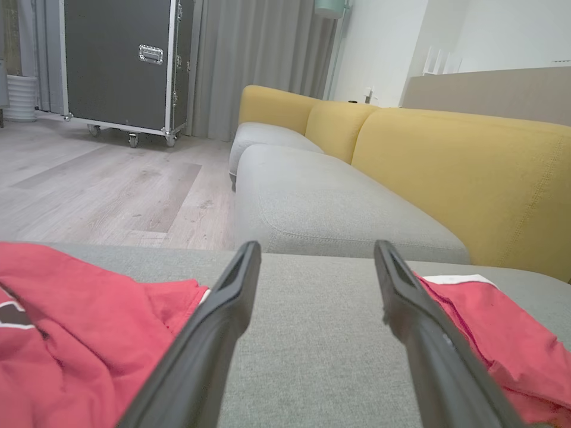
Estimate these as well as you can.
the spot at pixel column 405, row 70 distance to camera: 5.8 ft
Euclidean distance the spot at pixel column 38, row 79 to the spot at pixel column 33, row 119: 2.1 ft
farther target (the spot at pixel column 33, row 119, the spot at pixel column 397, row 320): The spot at pixel column 33, row 119
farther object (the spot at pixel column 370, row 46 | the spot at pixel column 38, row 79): The spot at pixel column 38, row 79
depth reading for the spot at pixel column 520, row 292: 1.4 ft
